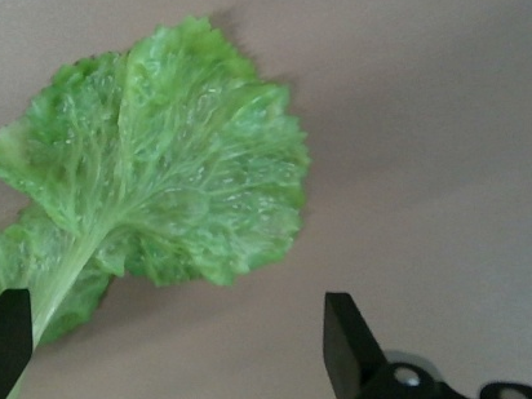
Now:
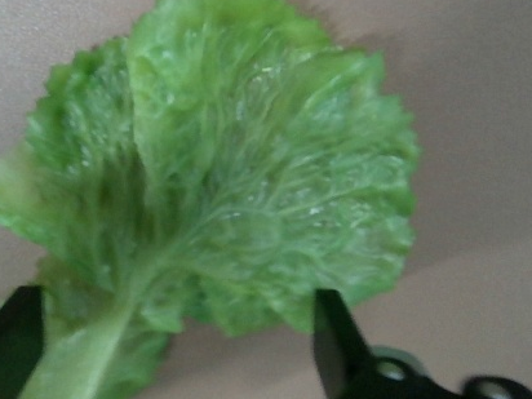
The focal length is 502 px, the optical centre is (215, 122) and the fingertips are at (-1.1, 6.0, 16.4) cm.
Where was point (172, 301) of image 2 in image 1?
[119, 252]
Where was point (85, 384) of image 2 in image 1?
[49, 306]
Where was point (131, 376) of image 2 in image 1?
[78, 309]
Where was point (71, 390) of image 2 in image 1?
[34, 310]
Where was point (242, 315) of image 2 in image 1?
[168, 270]
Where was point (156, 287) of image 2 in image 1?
[110, 239]
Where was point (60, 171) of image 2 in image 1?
[47, 144]
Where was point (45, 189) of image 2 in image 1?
[34, 156]
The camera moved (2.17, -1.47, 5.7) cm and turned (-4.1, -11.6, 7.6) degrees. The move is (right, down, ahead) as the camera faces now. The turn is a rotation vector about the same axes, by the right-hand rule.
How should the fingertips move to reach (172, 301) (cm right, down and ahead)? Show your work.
In image 1: (119, 252)
Lens distortion: small
Corrected for the turn = (119, 252) rotated by (4.1, 11.6, -7.6) degrees = (237, 217)
Parallax in y = 217 - 301 = -84 px
Pixels from centre = 217 - 122 = 95 px
Depth = (focal length · move down - pixels from centre · move ahead) / parallax = (502 · (-1.47) - 95 · 5.7) / (-84) = (-737.94 - 541.5) / (-84) = -1279.44 / (-84) = 15.2 cm
Right of the camera = (x - centre x) · depth / focal length = (172 - 215) · 15.2 / 502 = -1.3 cm
Down from the camera = (y - centre y) · depth / focal length = (301 - 122) · 15.2 / 502 = 5.4 cm
From the fingertips = (right, down, depth) - fingertips = (-1.3, 5.4, 15.2) - (-1.1, 6.0, 16.4) = (-0.2, -0.6, -1.2) cm
Between the fingers? yes
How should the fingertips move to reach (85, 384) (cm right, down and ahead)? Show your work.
In image 1: (49, 306)
Lens distortion: small
Corrected for the turn = (49, 306) rotated by (4.1, 11.6, -7.6) degrees = (180, 272)
Parallax in y = 272 - 384 = -112 px
Pixels from centre = 272 - 122 = 150 px
Depth = (focal length · move down - pixels from centre · move ahead) / parallax = (502 · (-1.47) - 150 · 5.7) / (-112) = (-737.94 - 855) / (-112) = -1592.94 / (-112) = 14.2 cm
Right of the camera = (x - centre x) · depth / focal length = (85 - 215) · 14.2 / 502 = -3.7 cm
Down from the camera = (y - centre y) · depth / focal length = (384 - 122) · 14.2 / 502 = 7.4 cm
From the fingertips = (right, down, depth) - fingertips = (-3.7, 7.4, 14.2) - (-1.1, 6.0, 16.4) = (-2.6, 1.4, -2.2) cm
Between the fingers? maybe
